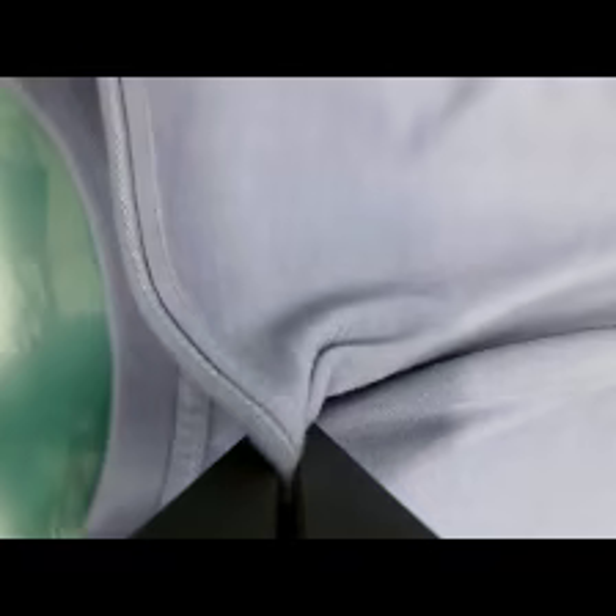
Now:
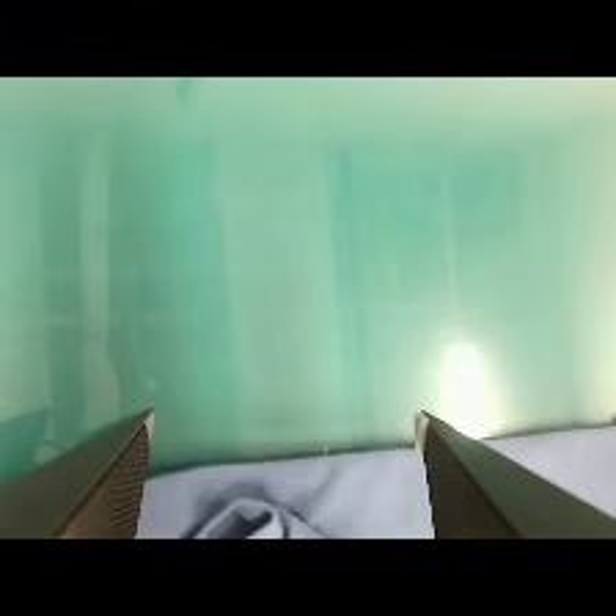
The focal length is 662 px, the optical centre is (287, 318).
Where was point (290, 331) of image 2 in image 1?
out of view
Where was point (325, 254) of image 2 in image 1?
out of view
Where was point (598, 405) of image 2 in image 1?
out of view
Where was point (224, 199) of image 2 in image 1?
out of view
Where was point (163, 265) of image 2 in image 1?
out of view
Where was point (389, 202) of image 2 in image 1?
out of view
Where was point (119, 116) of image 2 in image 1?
out of view
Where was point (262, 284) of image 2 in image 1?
out of view
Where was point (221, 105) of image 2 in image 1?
out of view
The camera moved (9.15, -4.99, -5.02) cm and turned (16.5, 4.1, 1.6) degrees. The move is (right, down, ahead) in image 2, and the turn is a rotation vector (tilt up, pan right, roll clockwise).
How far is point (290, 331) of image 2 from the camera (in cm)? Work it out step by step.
Same point in image 1: out of view, so can't triangulate
Depth by eye ≈ 33.4 cm
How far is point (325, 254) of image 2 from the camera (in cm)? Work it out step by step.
Same point in image 1: out of view, so can't triangulate
Depth by eye ≈ 34.9 cm
